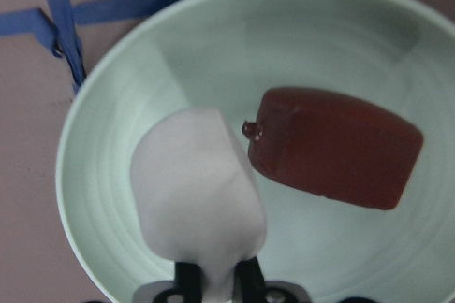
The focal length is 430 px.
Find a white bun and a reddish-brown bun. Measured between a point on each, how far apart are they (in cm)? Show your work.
White bun: pixel (195, 201), depth ≈ 14.4 cm
Reddish-brown bun: pixel (335, 148), depth ≈ 15.4 cm
Difference across the image ≈ 5.3 cm
Depth difference = 15.4 − 14.4 = 1.0 cm
Straight-line distance = √(difference across the image² + depth difference²) = √(5.3² + 1.0²) = 5.4 cm
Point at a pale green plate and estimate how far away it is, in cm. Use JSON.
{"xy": [157, 100], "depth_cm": 19.6}
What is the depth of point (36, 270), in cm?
25.5
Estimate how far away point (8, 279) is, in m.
0.260
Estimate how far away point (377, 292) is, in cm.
22.2
